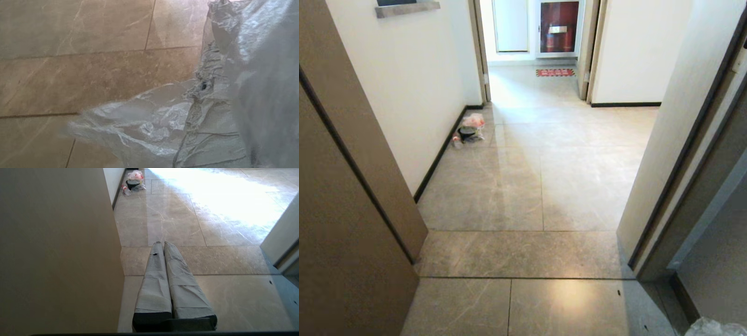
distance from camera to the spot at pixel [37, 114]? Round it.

Roughly 41 inches from the viewpoint.

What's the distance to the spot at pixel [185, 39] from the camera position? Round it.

It's roughly 43 inches from the lens.

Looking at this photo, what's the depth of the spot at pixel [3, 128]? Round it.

It's roughly 41 inches from the lens.

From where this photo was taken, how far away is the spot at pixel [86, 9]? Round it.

Estimated at 53 inches.

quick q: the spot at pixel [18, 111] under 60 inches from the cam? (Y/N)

Y.

